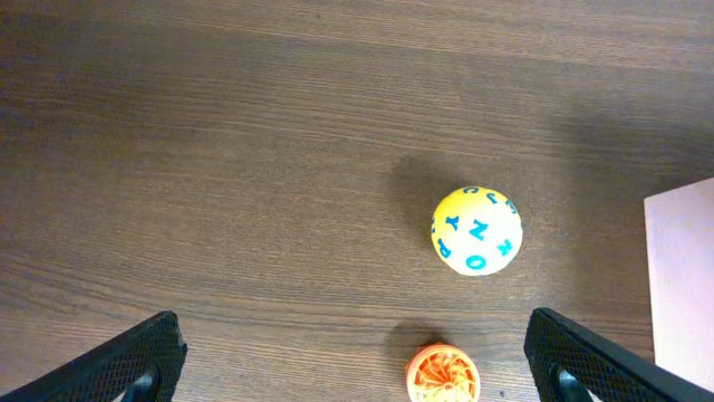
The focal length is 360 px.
(1) What translation, sideways and vertical only, points the jaws at the small orange toy, in m?
Solution: 0.061 metres right, 0.152 metres down
(2) Does the extended centerline of the gripper come within 0.05 metres of the yellow ball?
Solution: no
(3) Estimate the camera's range to the yellow ball. (Unit: m)
Solution: 0.245 metres
(4) Would the gripper still be short of the small orange toy after advancing 0.08 metres in the direction it points?
Solution: yes
